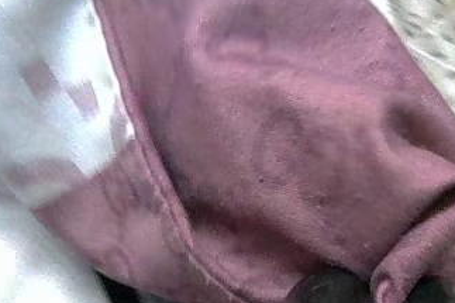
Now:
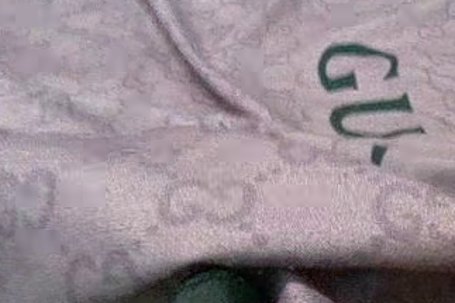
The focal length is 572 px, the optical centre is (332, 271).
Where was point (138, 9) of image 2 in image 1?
out of view
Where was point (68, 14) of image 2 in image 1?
out of view
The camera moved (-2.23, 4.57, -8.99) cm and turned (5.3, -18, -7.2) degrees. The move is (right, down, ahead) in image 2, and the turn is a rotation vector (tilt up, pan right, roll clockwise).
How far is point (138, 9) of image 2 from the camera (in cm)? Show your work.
Same point in image 1: out of view, so can't triangulate
Depth by eye ≈ 34.7 cm
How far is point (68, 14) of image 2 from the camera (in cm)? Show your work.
Same point in image 1: out of view, so can't triangulate
Depth by eye ≈ 34.0 cm
